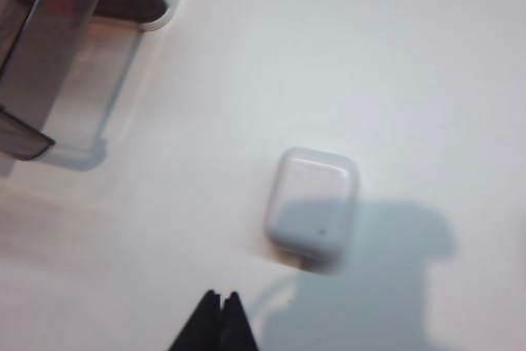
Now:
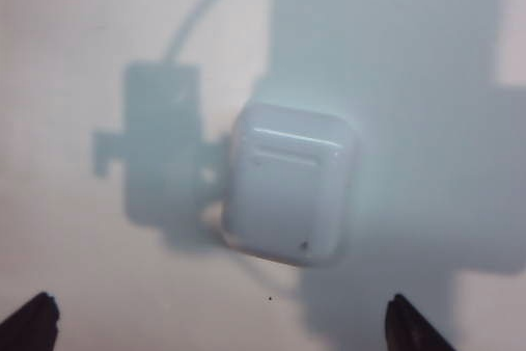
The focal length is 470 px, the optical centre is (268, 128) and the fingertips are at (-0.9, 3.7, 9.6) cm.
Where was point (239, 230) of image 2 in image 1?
[278, 220]
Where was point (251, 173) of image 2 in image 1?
[290, 182]
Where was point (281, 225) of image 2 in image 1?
[308, 217]
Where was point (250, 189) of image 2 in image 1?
[289, 191]
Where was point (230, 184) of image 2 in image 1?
[275, 191]
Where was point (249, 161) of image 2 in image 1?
[290, 173]
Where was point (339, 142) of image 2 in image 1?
[347, 171]
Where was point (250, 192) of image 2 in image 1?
[289, 193]
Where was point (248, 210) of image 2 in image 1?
[286, 206]
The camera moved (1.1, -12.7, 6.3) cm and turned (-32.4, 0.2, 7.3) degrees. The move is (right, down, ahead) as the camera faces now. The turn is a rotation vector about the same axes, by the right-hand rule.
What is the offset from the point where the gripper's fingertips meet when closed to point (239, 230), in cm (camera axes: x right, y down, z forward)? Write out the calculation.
In image 1: (278, 220)
Lens distortion: small
Without the rotation = (278, 220) rotated by (32.4, -0.2, -7.3) degrees = (271, -57)
Disparity in y = -57 - 230 = -287 px
Pixels from centre = -57 - 128 = -185 px
Depth = (focal length * move down - pixels from centre * move ahead) / disparity = (470 * (-12.7) - (-185) * 6.3) / (-287) = (-5969 - (-1165.5)) / (-287) = -4803.5 / (-287) = 16.7 cm
Right of the camera = (x - centre x) * depth / focal length = (239 - 268) * 16.7 / 470 = -1.0 cm
Down from the camera = (y - centre y) * depth / focal length = (230 - 128) * 16.7 / 470 = 3.6 cm
From the fingertips = (right, down, depth) - fingertips = (-1.0, 3.6, 16.7) - (-0.9, 3.7, 9.6) = (-0.1, -0.1, 7.1) cm
Between the fingers? no
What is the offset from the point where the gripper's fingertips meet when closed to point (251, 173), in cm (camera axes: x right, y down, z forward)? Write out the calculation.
In image 1: (290, 182)
Lens distortion: small
Without the rotation = (290, 182) rotated by (32.4, -0.2, -7.3) degrees = (279, -103)
Disparity in y = -103 - 173 = -276 px
Pixels from centre = -103 - 128 = -231 px
Depth = (focal length * move down - pixels from centre * move ahead) / disparity = (470 * (-12.7) - (-231) * 6.3) / (-276) = (-5969 - (-1455.3)) / (-276) = -4513.7 / (-276) = 16.4 cm
Right of the camera = (x - centre x) * depth / focal length = (251 - 268) * 16.4 / 470 = -0.6 cm
Down from the camera = (y - centre y) * depth / focal length = (173 - 128) * 16.4 / 470 = 1.6 cm
From the fingertips = (right, down, depth) - fingertips = (-0.6, 1.6, 16.4) - (-0.9, 3.7, 9.6) = (0.3, -2.1, 6.8) cm
Between the fingers? no
